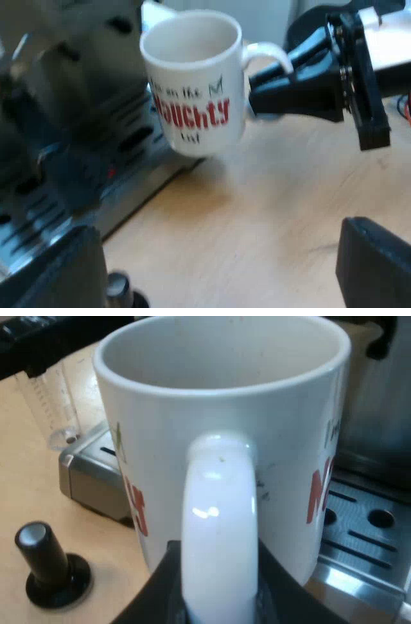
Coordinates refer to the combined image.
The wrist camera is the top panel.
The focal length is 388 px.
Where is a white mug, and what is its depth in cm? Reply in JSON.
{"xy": [193, 83], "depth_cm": 28.6}
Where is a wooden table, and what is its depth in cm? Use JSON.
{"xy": [257, 219], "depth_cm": 46.3}
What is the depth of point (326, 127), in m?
0.58
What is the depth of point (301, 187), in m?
0.50
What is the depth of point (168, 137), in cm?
35.5
